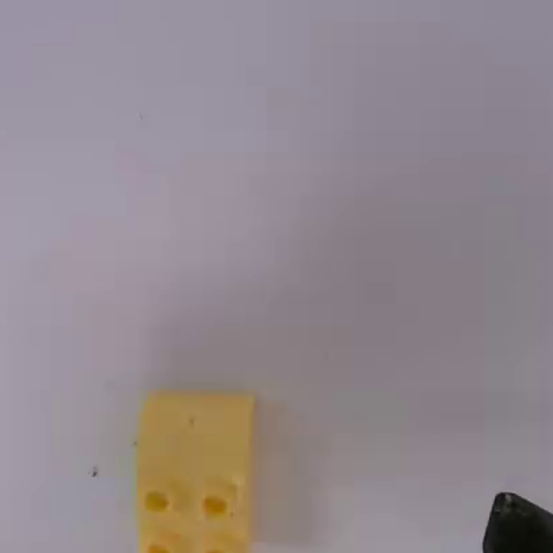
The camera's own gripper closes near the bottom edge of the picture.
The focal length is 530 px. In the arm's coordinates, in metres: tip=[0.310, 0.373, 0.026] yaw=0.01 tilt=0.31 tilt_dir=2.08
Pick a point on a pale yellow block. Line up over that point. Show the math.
Pale yellow block: at (194, 475)
Spot straight below the gripper: (254, 437)
Error right in the image ≈ -0.015 m
Error up in the image ≈ -0.009 m
Image right, in the arm's axes = (cos(yaw), sin(yaw)) = (cos(0.01), sin(0.01)) = (1.000, 0.010)
Image up, in the arm's axes = (-sin(yaw), cos(yaw)) = (-0.010, 1.000)
Move = error right × image right + error up × image up = -0.015 × (1.000, 0.010) + (-0.009) × (-0.010, 1.000) = (-0.015, -0.009) m
New position = tip + move = (0.310, 0.373) + (-0.015, -0.009) = (0.295, 0.364) m
Distance to move = √((-0.015)² + (-0.009)²) = 0.017 m
Already lined up (within 0.02 m)? 0.017 < 0.02, so yes
